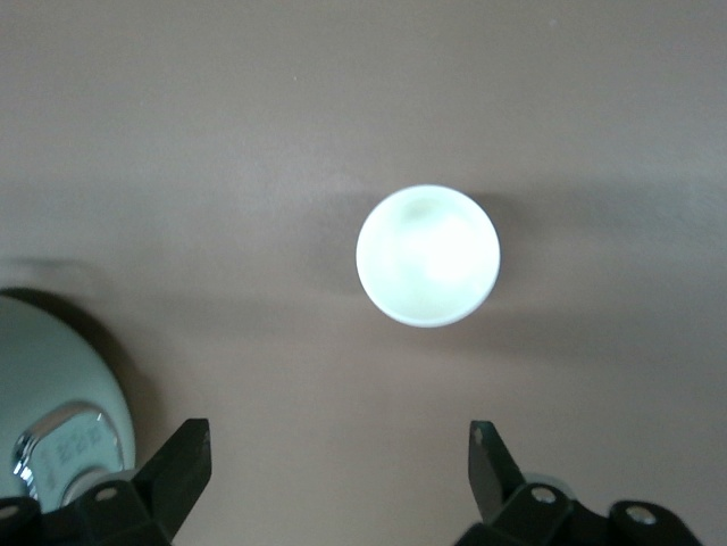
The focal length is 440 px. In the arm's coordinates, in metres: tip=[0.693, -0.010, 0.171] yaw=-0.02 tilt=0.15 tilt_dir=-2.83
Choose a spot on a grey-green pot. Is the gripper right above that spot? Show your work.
Grey-green pot: at (46, 388)
Going straight down, the gripper lands at: (386, 327)
Offset right in the image ≈ -0.229 m
Offset up in the image ≈ -0.028 m
Image right, in the arm's axes = (cos(yaw), sin(yaw)) = (cos(-0.02), sin(-0.02)) = (1.000, -0.020)
Image up, in the arm's axes = (-sin(yaw), cos(yaw)) = (0.020, 1.000)
Move = offset right · image right + offset up · image up = -0.229 · (1.000, -0.020) + (-0.028) · (0.020, 1.000) = (-0.230, -0.023) m
Target = tip + move = (0.693, -0.010) + (-0.230, -0.023) = (0.463, -0.033) m
Length of the move = √((-0.230)² + (-0.023)²) = 0.231 m
Lined up (within 0.02 m)? 0.231 ≥ 0.02, so no
